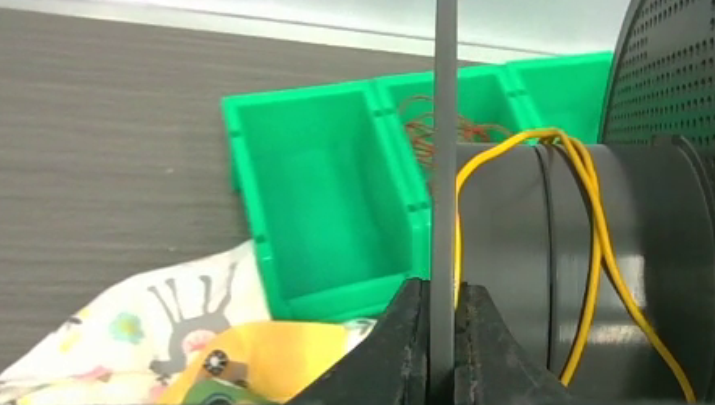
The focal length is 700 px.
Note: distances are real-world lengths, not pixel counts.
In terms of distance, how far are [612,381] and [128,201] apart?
493 mm

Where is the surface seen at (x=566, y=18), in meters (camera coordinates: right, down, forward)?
(0.218, -0.191, 0.709)

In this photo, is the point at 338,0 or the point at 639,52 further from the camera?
the point at 338,0

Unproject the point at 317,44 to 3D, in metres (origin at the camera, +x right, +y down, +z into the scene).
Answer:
(-0.036, -0.154, 0.700)

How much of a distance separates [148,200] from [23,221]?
90 millimetres

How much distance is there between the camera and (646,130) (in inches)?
8.10

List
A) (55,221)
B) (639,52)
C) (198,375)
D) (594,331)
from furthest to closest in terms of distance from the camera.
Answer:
(55,221) → (198,375) → (639,52) → (594,331)

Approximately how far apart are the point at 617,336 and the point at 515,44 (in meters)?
0.628

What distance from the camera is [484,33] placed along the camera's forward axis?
731mm

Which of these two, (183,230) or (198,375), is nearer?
(198,375)

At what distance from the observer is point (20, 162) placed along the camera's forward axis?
592 millimetres

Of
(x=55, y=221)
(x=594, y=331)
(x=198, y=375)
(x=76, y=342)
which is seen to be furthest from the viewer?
(x=55, y=221)

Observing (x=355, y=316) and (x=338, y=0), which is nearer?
(x=355, y=316)

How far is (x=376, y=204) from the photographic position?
59.5 centimetres

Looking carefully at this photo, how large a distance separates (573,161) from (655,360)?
53 mm

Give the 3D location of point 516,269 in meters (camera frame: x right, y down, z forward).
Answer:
(0.038, 0.016, 0.161)

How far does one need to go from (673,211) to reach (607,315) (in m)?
0.031

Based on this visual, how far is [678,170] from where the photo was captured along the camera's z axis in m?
0.171

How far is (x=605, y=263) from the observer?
16.0cm

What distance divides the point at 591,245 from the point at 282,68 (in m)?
0.546

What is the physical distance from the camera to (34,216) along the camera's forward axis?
57.0 cm

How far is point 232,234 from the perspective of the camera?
583mm

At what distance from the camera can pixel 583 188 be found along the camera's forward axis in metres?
0.169
